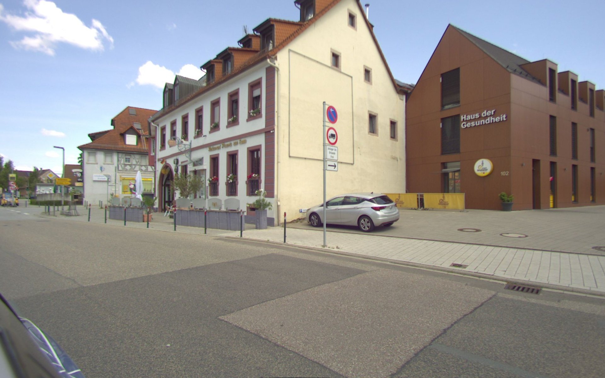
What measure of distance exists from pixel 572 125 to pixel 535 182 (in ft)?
19.9

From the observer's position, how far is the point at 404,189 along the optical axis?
905 inches

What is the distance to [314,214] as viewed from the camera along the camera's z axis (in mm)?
14100

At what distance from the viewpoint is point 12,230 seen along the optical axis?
1266 cm

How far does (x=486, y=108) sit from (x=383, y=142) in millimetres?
6144

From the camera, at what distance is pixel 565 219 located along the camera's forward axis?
12.1 metres

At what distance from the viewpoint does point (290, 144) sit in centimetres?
1541

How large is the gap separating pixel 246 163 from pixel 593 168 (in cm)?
2632

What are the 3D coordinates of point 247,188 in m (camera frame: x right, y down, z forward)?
(-2.59, 0.04, 16.28)

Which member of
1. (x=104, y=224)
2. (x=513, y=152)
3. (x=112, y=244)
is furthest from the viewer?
(x=513, y=152)

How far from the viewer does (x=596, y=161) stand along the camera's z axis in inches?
943

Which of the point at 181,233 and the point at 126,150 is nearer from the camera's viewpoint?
the point at 181,233

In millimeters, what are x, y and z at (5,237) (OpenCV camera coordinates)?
(-9984, 1625, 10734)

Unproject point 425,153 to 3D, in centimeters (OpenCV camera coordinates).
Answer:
(893, -235, 2195)

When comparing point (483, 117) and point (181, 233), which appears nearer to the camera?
point (181, 233)

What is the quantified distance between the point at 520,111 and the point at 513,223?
9348 mm

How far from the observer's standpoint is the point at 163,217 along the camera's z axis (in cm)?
1959

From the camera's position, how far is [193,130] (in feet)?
70.8

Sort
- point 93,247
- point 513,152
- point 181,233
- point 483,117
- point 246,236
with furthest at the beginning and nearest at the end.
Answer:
point 483,117, point 513,152, point 181,233, point 246,236, point 93,247

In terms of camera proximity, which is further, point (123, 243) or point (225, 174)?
point (225, 174)

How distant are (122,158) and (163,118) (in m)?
22.2

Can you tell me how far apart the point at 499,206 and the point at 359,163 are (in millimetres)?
8184

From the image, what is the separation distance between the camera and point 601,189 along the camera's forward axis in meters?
24.2
